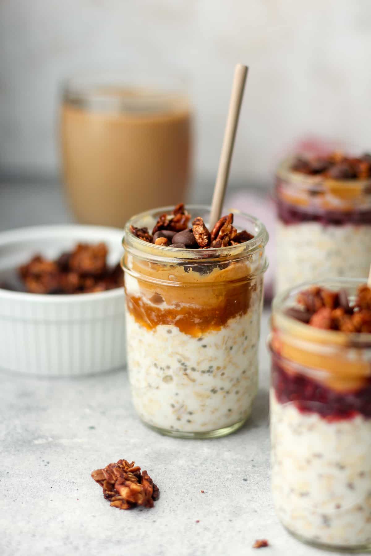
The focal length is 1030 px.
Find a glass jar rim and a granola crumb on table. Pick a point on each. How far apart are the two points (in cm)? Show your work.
Glass jar rim: at (193, 252), depth ≈ 46.6 cm
Granola crumb on table: at (126, 485), depth ≈ 45.5 cm
Gap across the image ≈ 10.7 cm
Depth gap = 46.6 - 45.5 = 1.1 cm
Distance = √(gap across the image² + depth gap²) = √(10.7² + 1.1²) = 10.8 cm
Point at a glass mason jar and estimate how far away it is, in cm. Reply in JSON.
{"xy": [194, 329], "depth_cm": 47.8}
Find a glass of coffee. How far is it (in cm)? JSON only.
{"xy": [123, 148], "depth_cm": 73.4}
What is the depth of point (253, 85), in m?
0.88
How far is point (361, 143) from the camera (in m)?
0.90
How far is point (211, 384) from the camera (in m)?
0.49
